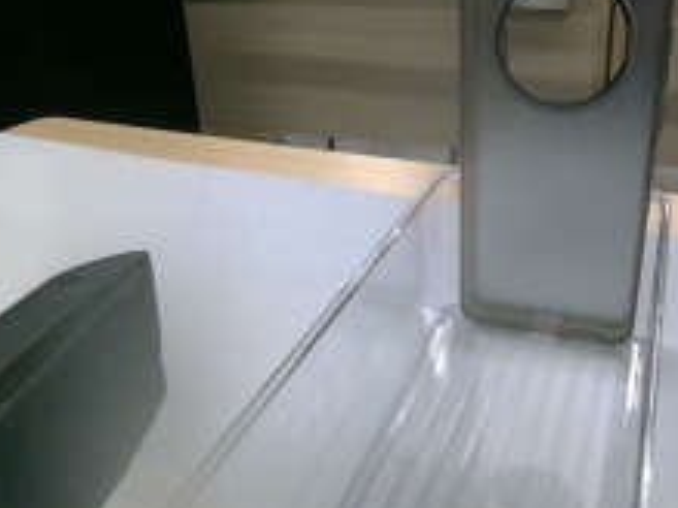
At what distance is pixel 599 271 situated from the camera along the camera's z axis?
0.913 ft

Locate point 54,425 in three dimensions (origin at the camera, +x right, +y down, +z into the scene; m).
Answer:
(-0.027, 0.016, 0.068)

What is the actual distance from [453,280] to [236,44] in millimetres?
1510

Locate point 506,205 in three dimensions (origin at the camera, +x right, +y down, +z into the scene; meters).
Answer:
(0.073, -0.021, 0.284)

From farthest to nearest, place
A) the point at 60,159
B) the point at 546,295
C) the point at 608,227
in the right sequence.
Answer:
the point at 60,159
the point at 546,295
the point at 608,227

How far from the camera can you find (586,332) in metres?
0.292

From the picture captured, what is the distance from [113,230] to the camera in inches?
17.20

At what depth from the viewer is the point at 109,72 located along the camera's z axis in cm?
132.5

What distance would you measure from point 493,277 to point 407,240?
6.1 centimetres

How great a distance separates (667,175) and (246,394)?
1393mm

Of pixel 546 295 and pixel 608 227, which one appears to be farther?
pixel 546 295

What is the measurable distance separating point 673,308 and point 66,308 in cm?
29.8

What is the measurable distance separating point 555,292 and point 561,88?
123.5 cm

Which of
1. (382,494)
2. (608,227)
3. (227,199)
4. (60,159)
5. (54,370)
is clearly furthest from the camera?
(60,159)

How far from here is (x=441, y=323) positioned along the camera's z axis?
0.314 metres

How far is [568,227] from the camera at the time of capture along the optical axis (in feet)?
0.905

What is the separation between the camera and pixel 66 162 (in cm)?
54.6

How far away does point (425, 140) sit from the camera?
1.606 metres

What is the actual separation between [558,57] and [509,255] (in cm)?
122.2

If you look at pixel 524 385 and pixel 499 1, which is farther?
pixel 524 385

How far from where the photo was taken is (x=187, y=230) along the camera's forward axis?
42.8cm

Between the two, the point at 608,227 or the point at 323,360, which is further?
the point at 608,227

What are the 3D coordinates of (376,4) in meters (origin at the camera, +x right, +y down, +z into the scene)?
(0.086, -0.558, 1.483)
